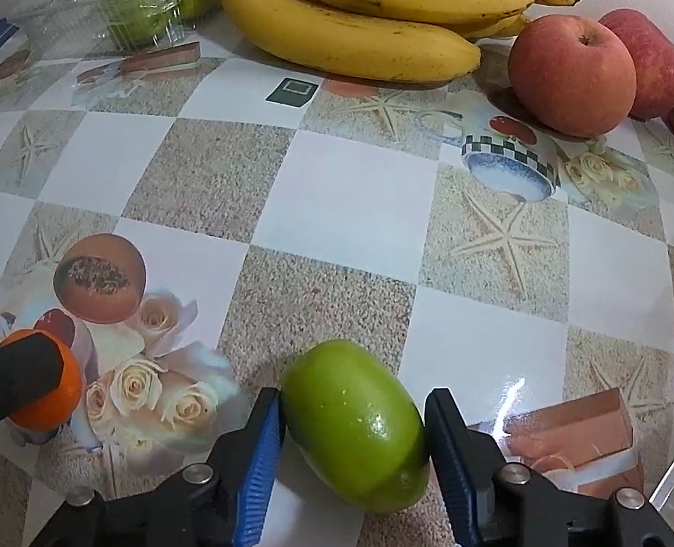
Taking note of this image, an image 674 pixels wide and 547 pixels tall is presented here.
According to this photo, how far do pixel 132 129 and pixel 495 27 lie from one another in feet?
0.684

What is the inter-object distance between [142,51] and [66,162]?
0.102 meters

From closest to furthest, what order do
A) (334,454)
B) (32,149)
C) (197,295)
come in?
(334,454)
(197,295)
(32,149)

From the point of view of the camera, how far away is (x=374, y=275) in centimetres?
14.9

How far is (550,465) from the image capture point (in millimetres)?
120

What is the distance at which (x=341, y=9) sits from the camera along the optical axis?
178 millimetres

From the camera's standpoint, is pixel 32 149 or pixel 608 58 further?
pixel 32 149

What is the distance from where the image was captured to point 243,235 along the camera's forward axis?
0.156 metres

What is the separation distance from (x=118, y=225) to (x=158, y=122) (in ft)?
0.205

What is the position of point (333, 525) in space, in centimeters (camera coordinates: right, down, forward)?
(-0.2, 8.4, 11.4)

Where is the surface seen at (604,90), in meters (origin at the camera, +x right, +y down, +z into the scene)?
(0.128, -0.092, 0.148)

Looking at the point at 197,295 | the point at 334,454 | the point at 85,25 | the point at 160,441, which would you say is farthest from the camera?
the point at 85,25

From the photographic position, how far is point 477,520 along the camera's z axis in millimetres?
62

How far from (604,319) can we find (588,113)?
102 mm

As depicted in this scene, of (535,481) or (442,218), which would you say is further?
(442,218)

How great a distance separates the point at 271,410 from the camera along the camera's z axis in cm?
10.2

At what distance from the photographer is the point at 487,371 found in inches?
5.32

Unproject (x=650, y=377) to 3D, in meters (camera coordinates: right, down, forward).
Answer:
(0.137, 0.043, 0.131)

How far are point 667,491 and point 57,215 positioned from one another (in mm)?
283

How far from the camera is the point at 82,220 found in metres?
0.162

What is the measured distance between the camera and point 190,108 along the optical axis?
18.7 centimetres

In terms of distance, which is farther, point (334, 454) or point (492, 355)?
point (492, 355)

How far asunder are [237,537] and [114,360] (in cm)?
10.3
